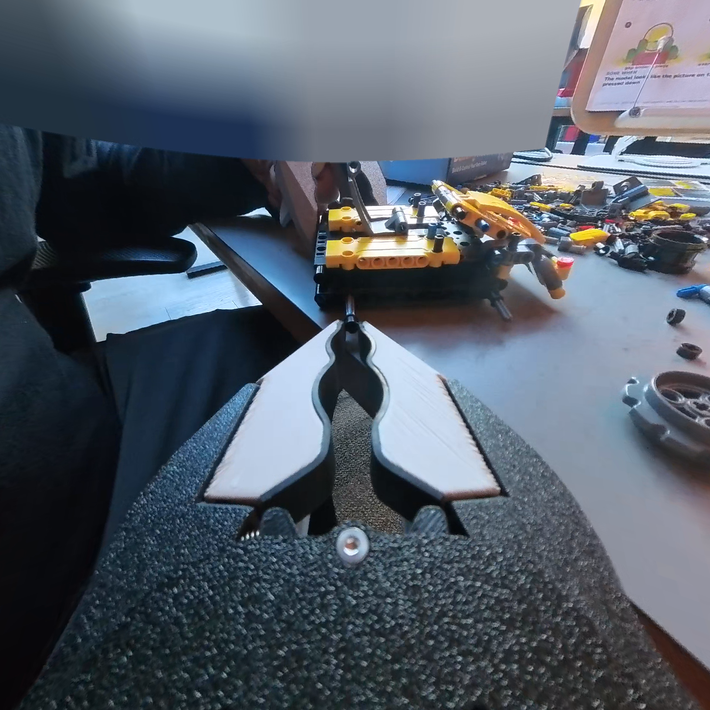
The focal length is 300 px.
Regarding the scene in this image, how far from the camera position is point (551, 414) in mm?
115

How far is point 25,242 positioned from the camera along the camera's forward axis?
0.18m

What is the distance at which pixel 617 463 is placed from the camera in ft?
0.32

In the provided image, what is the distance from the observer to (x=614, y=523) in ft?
0.28

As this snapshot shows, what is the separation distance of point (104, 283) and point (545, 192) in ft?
7.28

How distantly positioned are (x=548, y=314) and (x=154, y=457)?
0.27 m

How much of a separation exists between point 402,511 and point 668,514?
0.08 metres

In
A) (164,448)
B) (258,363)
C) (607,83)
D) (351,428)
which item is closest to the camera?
(164,448)

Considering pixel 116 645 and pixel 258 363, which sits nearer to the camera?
pixel 116 645

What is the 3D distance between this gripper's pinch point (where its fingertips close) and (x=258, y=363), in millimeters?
167

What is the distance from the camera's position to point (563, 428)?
11.0 cm

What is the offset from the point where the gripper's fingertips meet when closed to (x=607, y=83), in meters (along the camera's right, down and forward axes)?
(0.350, -0.362, 0.260)

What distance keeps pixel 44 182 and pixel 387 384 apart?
37.9 centimetres

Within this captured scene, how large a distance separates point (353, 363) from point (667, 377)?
0.12 metres

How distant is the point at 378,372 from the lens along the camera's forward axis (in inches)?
3.98

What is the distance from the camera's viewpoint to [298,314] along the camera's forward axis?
18.3 centimetres

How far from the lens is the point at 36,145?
23.7 cm

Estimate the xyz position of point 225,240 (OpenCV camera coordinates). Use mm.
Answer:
(-121, -107, 278)

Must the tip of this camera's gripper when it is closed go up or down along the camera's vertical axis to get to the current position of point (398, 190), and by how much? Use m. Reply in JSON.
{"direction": "up", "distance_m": 0.211}

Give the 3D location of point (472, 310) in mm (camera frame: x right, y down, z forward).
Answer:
(69, -26, 174)

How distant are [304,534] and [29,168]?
0.30 m

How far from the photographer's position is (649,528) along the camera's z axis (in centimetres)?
8.4

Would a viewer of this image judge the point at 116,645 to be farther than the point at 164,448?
No

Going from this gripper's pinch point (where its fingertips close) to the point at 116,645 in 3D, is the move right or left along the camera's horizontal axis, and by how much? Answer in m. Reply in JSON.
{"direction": "left", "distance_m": 0.032}

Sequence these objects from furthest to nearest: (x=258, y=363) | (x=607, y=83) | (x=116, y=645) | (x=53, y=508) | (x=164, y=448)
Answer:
(x=607, y=83) > (x=258, y=363) > (x=164, y=448) > (x=53, y=508) > (x=116, y=645)

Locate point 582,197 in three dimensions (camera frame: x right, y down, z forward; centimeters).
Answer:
(24.8, -17.2, 32.5)

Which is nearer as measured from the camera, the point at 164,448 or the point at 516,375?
the point at 516,375
